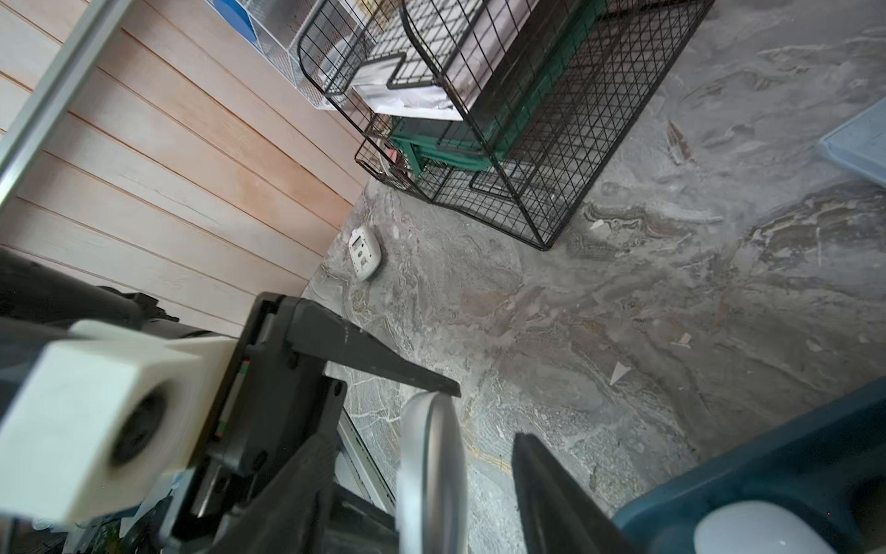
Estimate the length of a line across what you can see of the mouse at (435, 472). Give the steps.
Physical span ~ 2.4 cm
Edge pixels: (397, 472), (466, 472)
Span in pixels = 466 - 397 = 69 px
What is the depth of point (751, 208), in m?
0.230
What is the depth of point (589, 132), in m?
0.346
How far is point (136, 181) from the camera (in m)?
0.510
